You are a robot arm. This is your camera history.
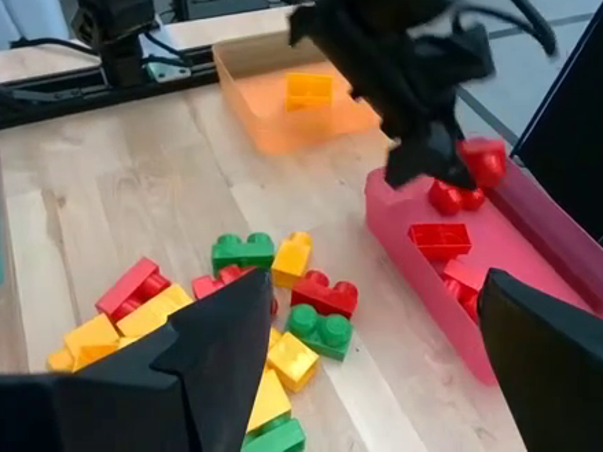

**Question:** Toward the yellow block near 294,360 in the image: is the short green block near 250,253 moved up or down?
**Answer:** Down.

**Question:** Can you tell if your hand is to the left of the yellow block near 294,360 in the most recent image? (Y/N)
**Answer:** N.

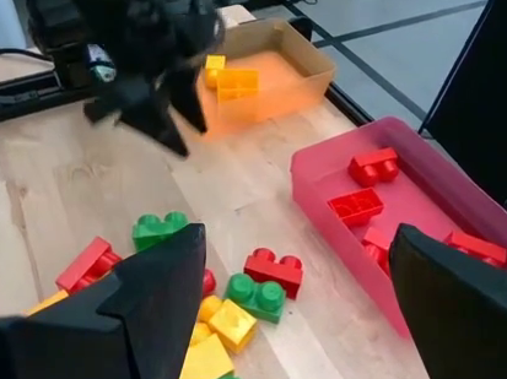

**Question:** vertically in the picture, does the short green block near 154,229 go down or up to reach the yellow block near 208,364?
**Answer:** Down.

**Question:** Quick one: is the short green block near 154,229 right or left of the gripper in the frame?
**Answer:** Left.

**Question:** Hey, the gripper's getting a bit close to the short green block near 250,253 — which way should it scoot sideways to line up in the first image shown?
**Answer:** Left.

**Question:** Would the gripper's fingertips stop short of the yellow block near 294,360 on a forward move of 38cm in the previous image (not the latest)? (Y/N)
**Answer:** N.

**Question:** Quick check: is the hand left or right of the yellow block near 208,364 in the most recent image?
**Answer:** Right.

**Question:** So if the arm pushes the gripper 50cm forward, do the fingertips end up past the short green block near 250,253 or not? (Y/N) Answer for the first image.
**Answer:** Y.

